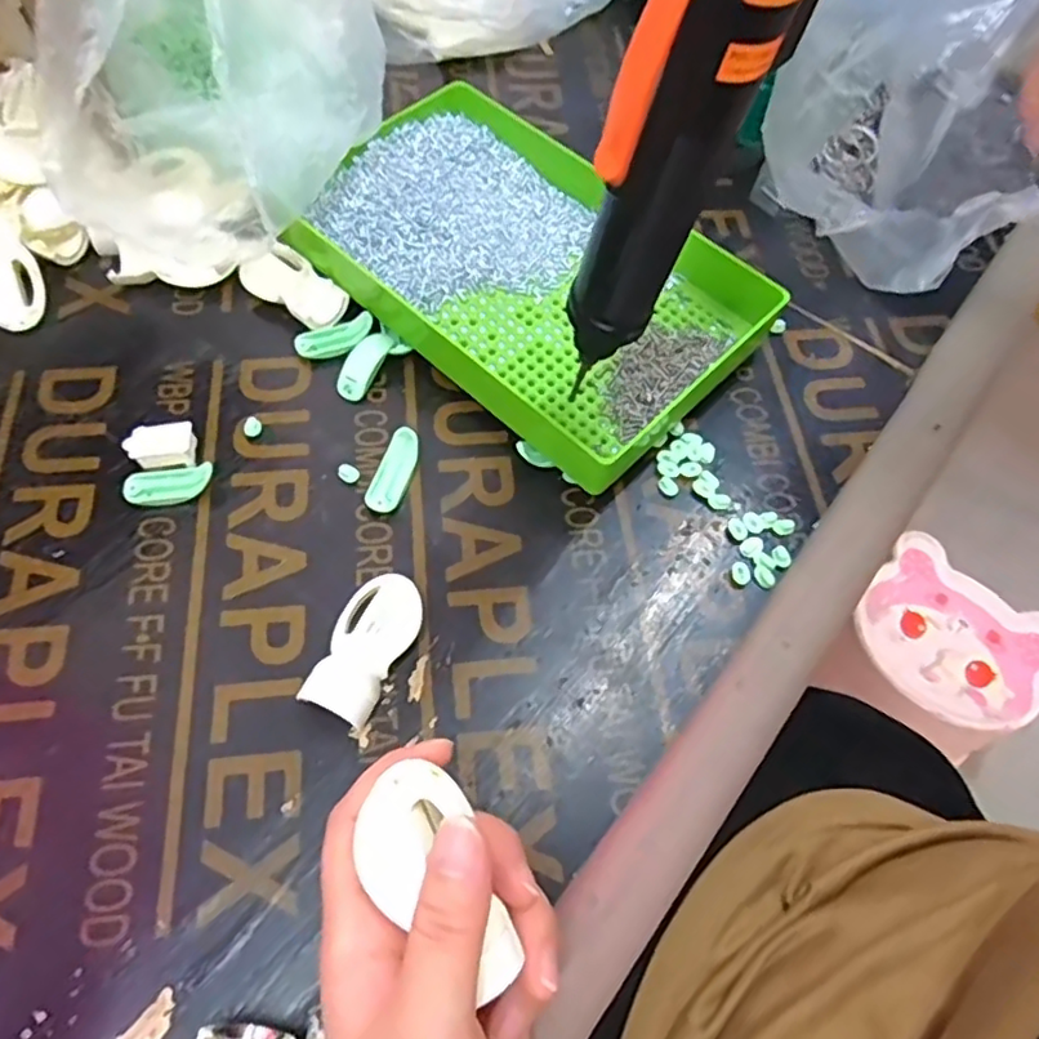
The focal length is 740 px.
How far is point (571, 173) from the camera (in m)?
0.39
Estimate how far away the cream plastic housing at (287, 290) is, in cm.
40.6
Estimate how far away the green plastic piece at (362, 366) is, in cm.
38.1
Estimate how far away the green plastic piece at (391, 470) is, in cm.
34.9
